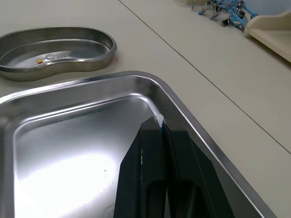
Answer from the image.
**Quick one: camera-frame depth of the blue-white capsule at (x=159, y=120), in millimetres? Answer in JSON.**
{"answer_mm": 89}

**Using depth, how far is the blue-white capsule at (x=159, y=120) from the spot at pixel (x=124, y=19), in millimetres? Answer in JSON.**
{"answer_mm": 391}

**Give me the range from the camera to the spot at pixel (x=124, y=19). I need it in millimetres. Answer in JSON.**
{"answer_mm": 410}

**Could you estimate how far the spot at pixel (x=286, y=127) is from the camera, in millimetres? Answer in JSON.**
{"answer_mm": 243}

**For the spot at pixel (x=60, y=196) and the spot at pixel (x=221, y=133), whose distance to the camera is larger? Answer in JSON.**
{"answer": "spot at pixel (x=221, y=133)"}

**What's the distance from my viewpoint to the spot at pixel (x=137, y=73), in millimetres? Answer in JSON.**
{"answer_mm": 237}

